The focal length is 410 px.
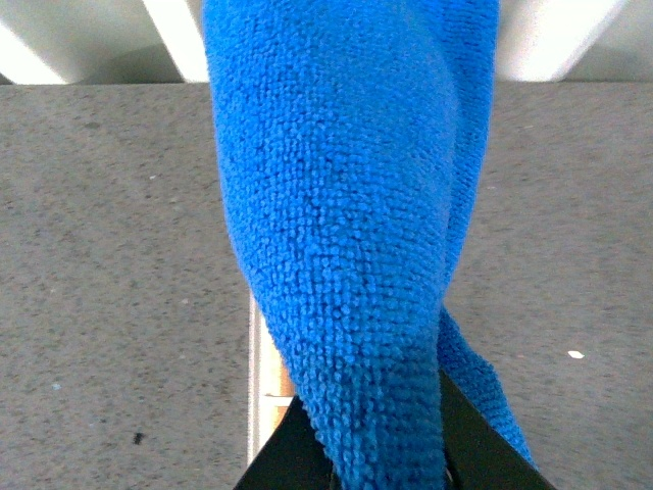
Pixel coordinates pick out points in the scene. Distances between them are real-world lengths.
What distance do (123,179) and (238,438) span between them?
0.22 metres

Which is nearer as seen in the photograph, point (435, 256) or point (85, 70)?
point (435, 256)

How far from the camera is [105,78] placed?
368 millimetres

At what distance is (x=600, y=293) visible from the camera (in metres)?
0.30

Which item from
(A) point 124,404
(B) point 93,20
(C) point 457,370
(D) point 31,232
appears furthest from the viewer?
(B) point 93,20

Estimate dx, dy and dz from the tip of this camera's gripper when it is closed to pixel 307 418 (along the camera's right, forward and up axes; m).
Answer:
(-0.012, -0.036, -0.006)

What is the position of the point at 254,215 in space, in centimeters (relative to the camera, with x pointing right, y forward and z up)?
(-1.3, 7.6, 0.7)

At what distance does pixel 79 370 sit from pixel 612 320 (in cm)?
38.1

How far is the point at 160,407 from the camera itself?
27.4cm

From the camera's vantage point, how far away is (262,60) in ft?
0.28

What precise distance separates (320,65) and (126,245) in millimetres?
271

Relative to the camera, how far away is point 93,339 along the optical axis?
288mm

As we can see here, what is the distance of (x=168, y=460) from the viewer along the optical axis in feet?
0.87

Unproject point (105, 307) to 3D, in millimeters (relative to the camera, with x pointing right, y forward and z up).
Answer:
(-160, 294, -41)

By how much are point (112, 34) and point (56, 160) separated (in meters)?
0.13

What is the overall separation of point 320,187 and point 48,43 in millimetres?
365

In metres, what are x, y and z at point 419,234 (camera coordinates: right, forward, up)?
(0.017, 0.076, 0.003)

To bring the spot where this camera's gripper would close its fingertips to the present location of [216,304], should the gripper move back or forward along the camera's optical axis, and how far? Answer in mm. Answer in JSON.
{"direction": "forward", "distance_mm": 190}

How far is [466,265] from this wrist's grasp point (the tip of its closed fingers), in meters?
0.22

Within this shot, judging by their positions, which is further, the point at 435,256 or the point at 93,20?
the point at 93,20

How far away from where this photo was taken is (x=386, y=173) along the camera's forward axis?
7.7 cm

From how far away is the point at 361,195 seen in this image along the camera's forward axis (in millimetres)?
73

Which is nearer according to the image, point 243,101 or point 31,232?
point 243,101

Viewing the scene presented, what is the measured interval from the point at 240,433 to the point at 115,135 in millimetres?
255

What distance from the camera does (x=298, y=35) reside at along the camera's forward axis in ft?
0.28

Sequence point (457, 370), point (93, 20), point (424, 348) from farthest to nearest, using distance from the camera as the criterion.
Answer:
point (93, 20), point (457, 370), point (424, 348)

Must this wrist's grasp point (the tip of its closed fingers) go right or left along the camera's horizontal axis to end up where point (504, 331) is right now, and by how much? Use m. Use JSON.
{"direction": "right", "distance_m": 0.118}
